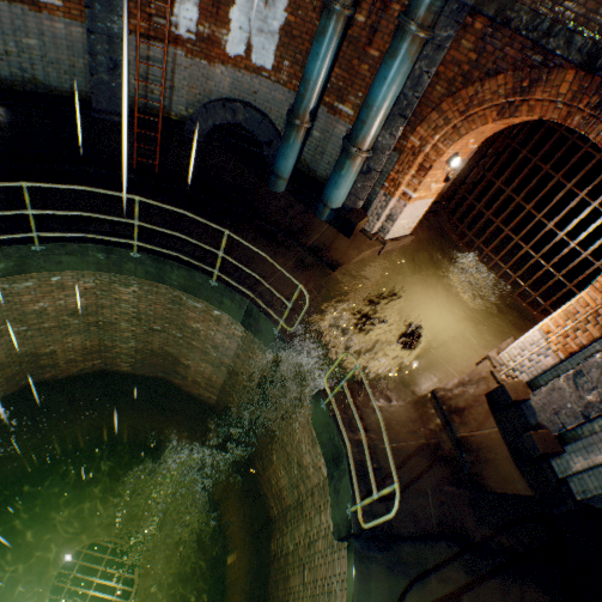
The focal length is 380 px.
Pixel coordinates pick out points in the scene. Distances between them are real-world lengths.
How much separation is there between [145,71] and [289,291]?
5.30m

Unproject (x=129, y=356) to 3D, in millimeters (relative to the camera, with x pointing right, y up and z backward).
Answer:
(-4313, -1345, -9738)

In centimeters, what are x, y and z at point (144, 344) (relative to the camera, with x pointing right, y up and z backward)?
(-379, -100, -932)

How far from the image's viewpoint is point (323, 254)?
26.1 feet

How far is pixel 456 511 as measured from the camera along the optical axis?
18.8 ft

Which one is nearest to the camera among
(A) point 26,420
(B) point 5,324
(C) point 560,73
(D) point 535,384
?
(C) point 560,73

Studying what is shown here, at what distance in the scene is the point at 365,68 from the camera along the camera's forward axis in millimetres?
6724

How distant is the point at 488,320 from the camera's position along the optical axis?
8.72m

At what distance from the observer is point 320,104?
7.45m

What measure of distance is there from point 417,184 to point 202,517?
1315 cm

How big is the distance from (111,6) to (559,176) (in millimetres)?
9255

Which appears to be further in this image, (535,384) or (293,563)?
(293,563)

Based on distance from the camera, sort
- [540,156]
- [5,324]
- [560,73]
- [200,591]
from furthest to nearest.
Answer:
[200,591], [540,156], [5,324], [560,73]

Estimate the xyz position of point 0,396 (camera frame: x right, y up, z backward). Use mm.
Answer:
(-6996, -2189, -9053)

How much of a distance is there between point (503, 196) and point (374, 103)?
443cm

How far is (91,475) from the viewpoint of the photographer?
13.8 meters

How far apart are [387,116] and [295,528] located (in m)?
8.10

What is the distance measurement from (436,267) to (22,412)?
11.3 m

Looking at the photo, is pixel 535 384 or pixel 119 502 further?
pixel 119 502

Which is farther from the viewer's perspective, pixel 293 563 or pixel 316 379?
pixel 293 563

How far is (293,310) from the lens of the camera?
6.95m

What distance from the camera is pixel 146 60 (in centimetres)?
719

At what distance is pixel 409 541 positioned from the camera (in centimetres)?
554
